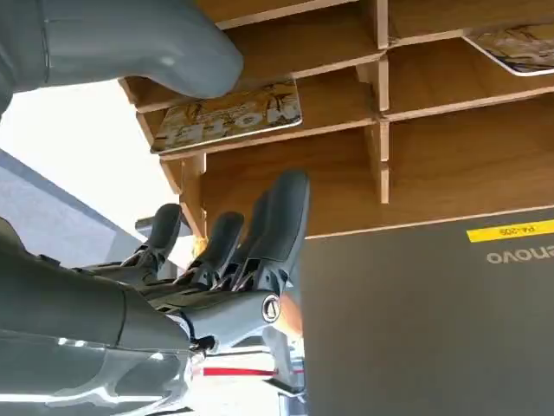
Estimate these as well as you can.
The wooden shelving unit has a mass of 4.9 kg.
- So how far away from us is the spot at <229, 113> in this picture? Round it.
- I'd estimate 14 centimetres.
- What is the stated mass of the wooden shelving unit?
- 4.9 kg
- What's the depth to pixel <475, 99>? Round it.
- Looks like 16 centimetres.
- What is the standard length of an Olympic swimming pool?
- An Olympic swimming pool is 50 metres long.
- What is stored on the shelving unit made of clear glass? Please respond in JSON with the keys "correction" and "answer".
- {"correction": "The shelving unit appears to be made of wood, not clear glass.", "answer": "Flat, printed items resembling cards or booklets are on the shelves."}
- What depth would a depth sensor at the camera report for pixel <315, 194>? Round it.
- Roughly 21 centimetres.
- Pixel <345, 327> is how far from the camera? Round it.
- Roughly 30 centimetres.
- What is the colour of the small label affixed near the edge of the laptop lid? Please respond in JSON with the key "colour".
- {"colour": "yellow"}
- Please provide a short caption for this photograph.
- Robotic hand beside a laptop and wooden shelves
